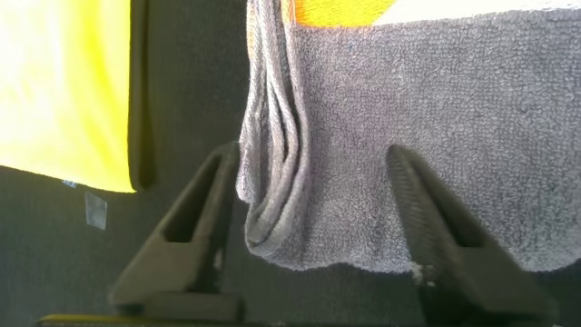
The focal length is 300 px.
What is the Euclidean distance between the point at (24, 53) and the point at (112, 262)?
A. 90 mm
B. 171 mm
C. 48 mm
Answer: B
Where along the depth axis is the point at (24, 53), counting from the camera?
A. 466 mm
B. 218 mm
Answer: B
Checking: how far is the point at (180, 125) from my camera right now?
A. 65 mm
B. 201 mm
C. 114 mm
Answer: B
